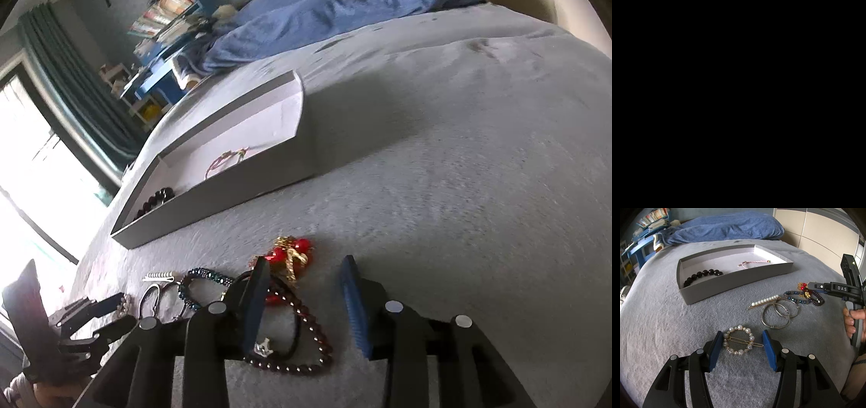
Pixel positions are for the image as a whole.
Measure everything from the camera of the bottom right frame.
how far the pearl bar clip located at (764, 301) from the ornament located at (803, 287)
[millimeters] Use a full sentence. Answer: Going straight from the pearl bar clip located at (764, 301) to the ornament located at (803, 287) covers 120 mm.
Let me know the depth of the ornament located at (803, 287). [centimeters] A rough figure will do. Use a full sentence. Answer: The estimated depth of the ornament located at (803, 287) from the camera is 19 cm.
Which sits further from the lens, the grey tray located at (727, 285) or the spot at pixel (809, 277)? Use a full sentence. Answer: Comparing how far the spot at pixel (809, 277) and the grey tray located at (727, 285) are from the camera, the farther is the spot at pixel (809, 277).
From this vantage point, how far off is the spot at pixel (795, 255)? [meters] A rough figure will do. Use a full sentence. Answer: From the lens, the spot at pixel (795, 255) is about 0.44 m away.
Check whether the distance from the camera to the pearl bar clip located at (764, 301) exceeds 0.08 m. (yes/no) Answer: Yes.
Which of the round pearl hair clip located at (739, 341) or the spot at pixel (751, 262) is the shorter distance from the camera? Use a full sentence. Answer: Between the round pearl hair clip located at (739, 341) and the spot at pixel (751, 262), the one closer to the camera is the round pearl hair clip located at (739, 341).
